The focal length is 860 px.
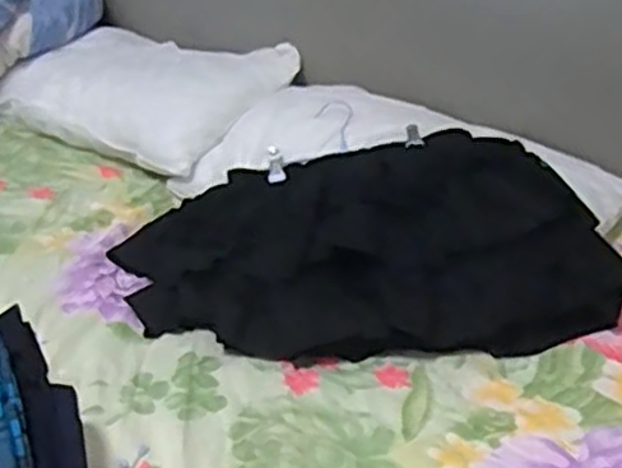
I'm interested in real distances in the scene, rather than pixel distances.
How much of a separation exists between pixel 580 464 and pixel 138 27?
37.23 inches

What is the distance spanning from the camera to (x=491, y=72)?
1167 millimetres

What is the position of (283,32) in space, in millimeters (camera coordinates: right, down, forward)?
(-43, -299, 1285)

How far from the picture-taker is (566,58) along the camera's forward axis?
3.703 feet

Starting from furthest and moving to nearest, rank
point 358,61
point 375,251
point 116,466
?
point 358,61 → point 375,251 → point 116,466

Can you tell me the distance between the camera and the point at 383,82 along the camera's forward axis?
1.234 metres

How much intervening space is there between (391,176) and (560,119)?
27.9cm

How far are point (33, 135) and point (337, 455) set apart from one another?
745mm

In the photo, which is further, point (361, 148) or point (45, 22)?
point (45, 22)

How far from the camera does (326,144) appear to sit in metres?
1.124

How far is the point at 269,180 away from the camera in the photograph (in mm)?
1106

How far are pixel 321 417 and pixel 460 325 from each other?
0.190 metres

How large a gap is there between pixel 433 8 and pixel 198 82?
0.346 metres

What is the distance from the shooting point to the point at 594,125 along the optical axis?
3.740 feet

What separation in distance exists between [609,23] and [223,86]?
511 mm

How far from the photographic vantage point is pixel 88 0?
135.5cm

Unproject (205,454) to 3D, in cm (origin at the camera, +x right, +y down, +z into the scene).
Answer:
(-10.0, 20.8, 79.3)

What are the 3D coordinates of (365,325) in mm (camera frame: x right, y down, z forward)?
(56, 98, 918)

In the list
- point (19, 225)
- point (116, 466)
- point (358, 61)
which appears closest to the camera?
point (116, 466)

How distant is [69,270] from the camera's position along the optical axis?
39.97 inches

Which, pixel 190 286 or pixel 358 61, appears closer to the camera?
pixel 190 286

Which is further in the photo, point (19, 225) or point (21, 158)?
point (21, 158)

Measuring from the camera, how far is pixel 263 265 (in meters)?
0.953
